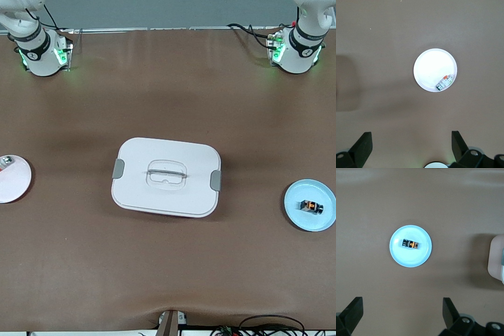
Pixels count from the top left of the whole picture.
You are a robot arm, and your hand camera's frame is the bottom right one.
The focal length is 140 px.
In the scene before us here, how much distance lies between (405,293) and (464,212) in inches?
18.06

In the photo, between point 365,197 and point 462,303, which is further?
point 462,303

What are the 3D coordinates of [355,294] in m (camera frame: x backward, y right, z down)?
(-0.598, -0.294, 0.196)

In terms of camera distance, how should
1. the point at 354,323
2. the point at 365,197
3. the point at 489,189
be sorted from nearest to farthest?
the point at 354,323 < the point at 365,197 < the point at 489,189

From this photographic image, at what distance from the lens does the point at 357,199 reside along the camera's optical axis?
58.8 centimetres

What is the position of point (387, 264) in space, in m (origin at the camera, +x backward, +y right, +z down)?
(-0.608, -0.146, 0.058)

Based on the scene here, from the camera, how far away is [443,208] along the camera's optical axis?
2.042 ft

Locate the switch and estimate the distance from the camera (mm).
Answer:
(411,243), 575 mm

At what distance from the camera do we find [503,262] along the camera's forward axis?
0.495 m

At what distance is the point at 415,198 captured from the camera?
0.610m

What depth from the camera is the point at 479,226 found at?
639 millimetres

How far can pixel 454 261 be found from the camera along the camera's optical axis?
634 mm

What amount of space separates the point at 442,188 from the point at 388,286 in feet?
1.664

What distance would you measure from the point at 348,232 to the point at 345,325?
56.7 centimetres

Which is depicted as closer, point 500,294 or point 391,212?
point 391,212

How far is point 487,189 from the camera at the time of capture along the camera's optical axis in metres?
0.638

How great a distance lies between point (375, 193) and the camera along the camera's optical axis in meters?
0.594

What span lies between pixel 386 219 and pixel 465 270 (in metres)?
0.429
